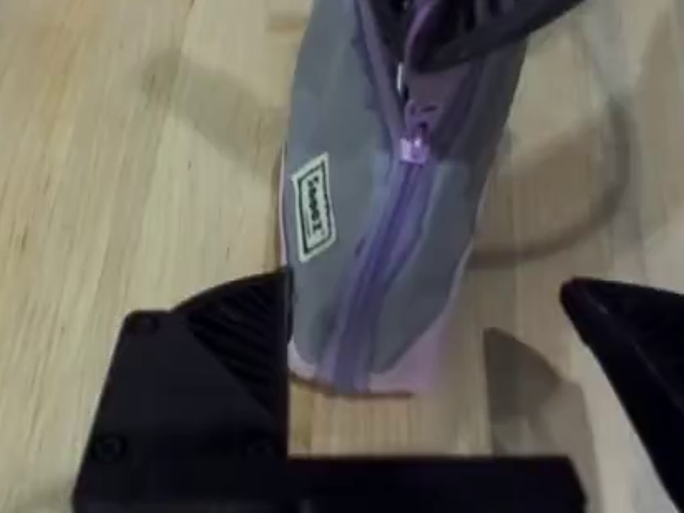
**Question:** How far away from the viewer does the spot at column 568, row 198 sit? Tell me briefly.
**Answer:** It's roughly 0.319 m from the lens.

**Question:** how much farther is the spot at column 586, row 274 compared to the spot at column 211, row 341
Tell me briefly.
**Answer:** 0.148 m, approximately.

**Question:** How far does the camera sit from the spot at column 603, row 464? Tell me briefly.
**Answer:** It's about 0.272 m away.

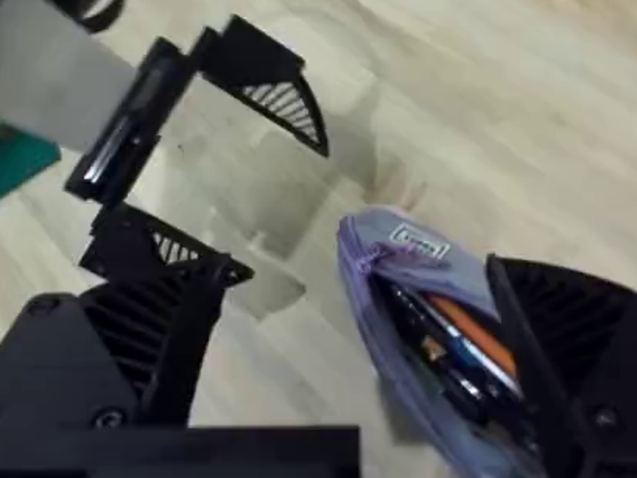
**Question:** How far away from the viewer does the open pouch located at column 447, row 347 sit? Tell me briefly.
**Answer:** It's roughly 0.387 m from the lens.

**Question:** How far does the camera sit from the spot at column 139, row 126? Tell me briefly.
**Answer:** It's about 0.333 m away.

